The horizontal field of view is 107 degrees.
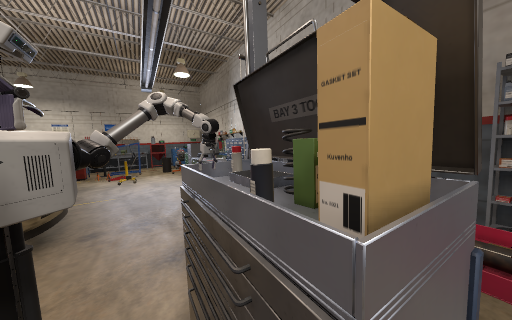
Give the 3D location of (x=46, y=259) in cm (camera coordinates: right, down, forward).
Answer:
(-248.8, 118.2, 227.0)

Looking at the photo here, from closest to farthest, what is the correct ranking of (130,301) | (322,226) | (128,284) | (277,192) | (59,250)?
(322,226) → (277,192) → (130,301) → (128,284) → (59,250)

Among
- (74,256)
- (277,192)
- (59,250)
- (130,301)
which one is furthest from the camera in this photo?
(59,250)

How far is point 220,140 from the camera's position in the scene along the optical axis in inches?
389.01

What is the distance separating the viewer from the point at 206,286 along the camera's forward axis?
76.4cm

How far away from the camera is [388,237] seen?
0.236m

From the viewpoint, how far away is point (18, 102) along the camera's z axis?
0.797 ft

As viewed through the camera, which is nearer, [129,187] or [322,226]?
[322,226]

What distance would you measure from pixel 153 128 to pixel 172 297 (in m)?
11.784

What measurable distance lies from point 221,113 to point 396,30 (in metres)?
10.079

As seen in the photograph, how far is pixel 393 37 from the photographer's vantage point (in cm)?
31.2

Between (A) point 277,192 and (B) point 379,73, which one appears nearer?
(B) point 379,73

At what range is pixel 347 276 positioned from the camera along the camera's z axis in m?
0.230

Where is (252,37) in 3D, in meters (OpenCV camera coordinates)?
(-0.027, -0.955, 1.489)

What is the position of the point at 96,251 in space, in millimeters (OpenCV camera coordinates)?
(-2005, 1150, 2403)

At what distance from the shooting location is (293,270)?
0.318 meters

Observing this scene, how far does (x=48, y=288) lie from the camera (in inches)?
70.52

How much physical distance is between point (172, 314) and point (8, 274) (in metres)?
1.151

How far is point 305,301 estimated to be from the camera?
0.281 meters

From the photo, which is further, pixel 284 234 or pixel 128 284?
pixel 128 284

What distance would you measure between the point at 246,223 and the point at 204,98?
1280.0cm

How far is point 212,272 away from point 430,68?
32.63 inches

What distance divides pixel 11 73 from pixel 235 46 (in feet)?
30.332
